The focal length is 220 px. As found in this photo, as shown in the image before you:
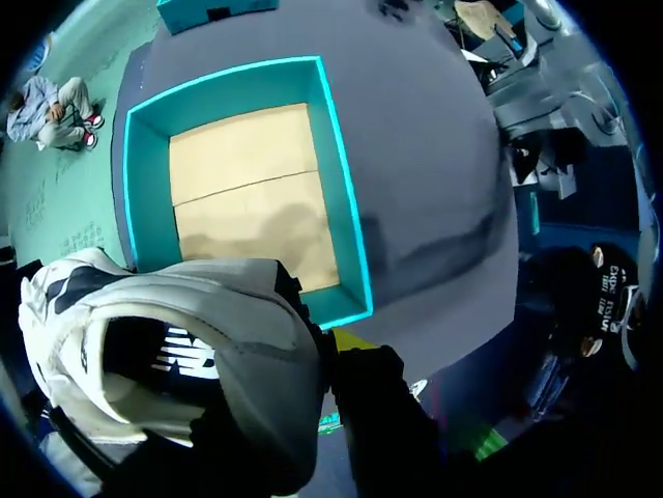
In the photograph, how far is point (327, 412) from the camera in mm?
447

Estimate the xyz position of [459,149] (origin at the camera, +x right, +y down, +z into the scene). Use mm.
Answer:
(337, -243, 426)

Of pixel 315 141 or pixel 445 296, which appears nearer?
pixel 315 141

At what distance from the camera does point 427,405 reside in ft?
4.746

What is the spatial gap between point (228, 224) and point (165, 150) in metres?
0.200

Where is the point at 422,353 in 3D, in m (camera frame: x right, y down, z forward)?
(0.250, 0.265, 0.469)

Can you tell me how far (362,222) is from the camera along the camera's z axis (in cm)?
40.3

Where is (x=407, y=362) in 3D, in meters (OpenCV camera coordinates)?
(0.210, 0.284, 0.464)

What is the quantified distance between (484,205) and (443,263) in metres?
0.207

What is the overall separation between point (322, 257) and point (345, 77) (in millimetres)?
386

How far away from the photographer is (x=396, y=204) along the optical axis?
411 millimetres

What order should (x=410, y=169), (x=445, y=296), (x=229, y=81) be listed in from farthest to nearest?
(x=445, y=296), (x=410, y=169), (x=229, y=81)

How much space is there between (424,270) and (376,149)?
270 millimetres

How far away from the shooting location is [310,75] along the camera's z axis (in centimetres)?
26.0

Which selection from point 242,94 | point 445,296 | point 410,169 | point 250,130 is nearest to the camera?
point 242,94

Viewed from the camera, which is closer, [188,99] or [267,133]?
[188,99]

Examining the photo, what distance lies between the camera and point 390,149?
0.396 m

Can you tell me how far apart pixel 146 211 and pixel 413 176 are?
49.0 cm

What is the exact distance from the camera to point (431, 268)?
44.2 centimetres

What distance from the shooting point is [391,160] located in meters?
0.399

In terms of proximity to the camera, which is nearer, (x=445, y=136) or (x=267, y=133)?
(x=267, y=133)

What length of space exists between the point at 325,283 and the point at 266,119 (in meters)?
0.325

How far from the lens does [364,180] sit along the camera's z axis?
1.293ft
